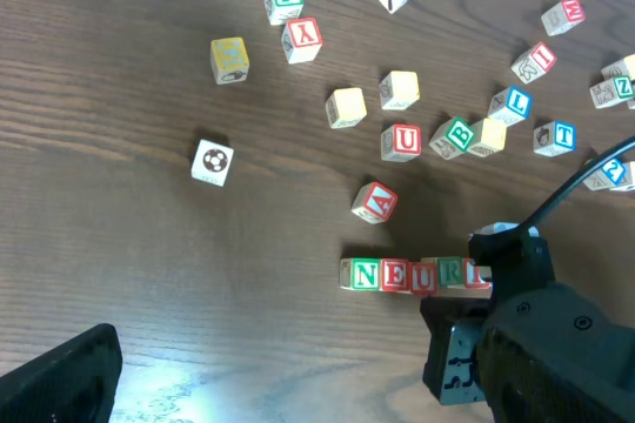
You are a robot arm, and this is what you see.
A cursor meant for the yellow-faced cube at (x=345, y=105) was placed on the yellow cube at (x=488, y=142) by mistake. Which direction, as seen in this photo, corrects it: left or right? Answer: left
If a spotlight crossed the photo starting at the right edge, would it light the yellow cube at (x=488, y=142) before or after lighting the centre? Answer: before
